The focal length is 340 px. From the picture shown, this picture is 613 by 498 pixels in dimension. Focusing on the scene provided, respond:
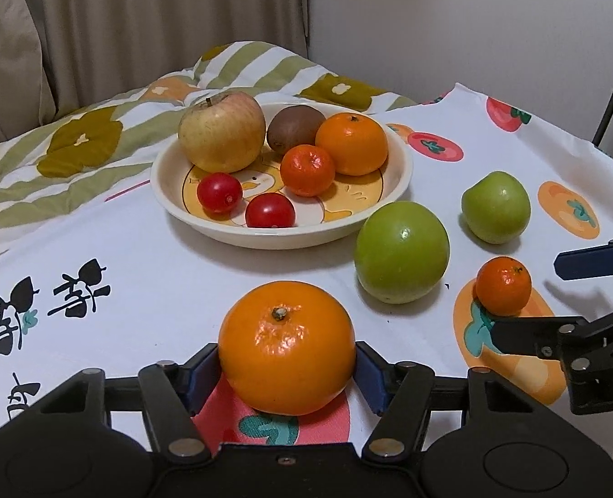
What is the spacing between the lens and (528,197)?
0.684 feet

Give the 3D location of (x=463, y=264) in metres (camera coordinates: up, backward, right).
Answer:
(-0.009, -0.215, 0.107)

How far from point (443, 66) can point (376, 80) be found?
30.7 cm

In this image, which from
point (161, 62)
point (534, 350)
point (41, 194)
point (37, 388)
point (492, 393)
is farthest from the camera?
point (161, 62)

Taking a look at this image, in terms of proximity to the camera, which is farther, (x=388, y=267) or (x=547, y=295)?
(x=547, y=295)

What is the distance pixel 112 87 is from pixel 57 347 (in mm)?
1192

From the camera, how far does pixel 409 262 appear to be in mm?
164

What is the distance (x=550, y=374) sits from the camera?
0.154m

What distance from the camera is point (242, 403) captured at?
0.491 ft

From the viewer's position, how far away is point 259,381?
0.118 metres

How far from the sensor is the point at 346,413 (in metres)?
0.147

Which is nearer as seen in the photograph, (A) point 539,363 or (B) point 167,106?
(A) point 539,363

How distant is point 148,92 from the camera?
900 mm

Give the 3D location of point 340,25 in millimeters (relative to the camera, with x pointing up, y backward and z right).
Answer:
(850, -1077, 141)

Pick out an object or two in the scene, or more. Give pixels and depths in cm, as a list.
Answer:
- bowl [400,176]: 23.3 cm
- apple [221,132]: 23.6 cm
- kiwi [293,125]: 27.2 cm
- tablecloth [146,276]: 20.6 cm

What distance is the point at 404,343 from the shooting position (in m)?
0.174

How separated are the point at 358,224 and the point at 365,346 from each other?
0.263 ft

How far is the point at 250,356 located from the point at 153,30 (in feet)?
4.243
